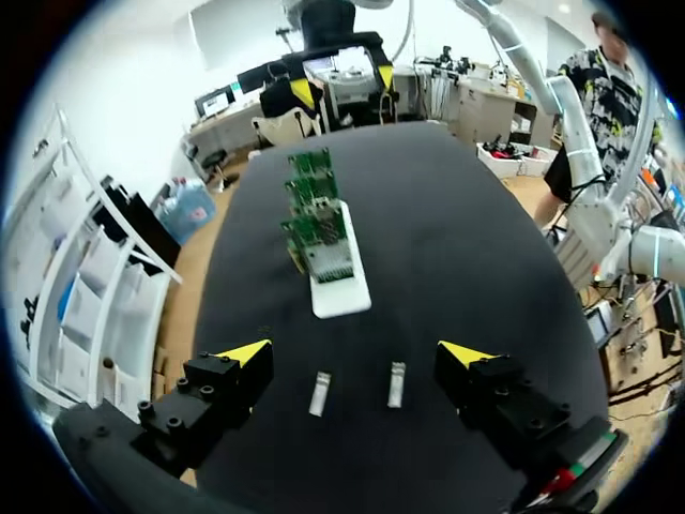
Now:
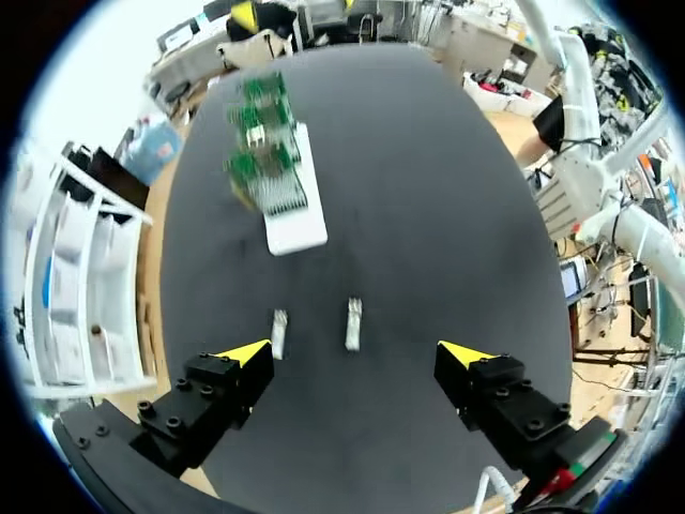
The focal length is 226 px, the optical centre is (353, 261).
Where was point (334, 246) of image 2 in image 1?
[377, 313]
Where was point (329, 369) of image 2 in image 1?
[369, 429]
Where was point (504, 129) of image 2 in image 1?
[520, 192]
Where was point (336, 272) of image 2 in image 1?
[379, 336]
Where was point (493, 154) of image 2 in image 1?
[514, 218]
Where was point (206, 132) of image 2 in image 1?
[250, 198]
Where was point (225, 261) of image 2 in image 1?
[268, 322]
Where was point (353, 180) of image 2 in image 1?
[392, 253]
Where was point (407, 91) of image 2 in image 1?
[432, 168]
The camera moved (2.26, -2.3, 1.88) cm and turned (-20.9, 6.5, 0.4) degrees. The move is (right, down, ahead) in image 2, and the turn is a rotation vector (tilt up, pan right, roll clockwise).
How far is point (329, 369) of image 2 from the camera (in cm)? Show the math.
Same point in image 1: (369, 429)
Lens distortion: too large to triangulate
Estimated depth ≈ 25.0 cm
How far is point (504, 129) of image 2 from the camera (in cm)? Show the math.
Same point in image 1: (520, 192)
Lens distortion: too large to triangulate
Estimated depth ≈ 128.2 cm
